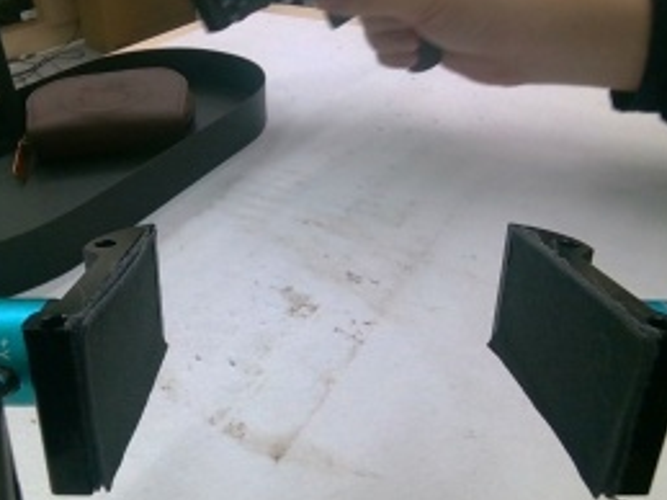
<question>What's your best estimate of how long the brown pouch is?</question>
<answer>Maybe 10.5 cm.</answer>
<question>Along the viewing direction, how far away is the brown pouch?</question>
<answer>That's 35.6 cm.</answer>
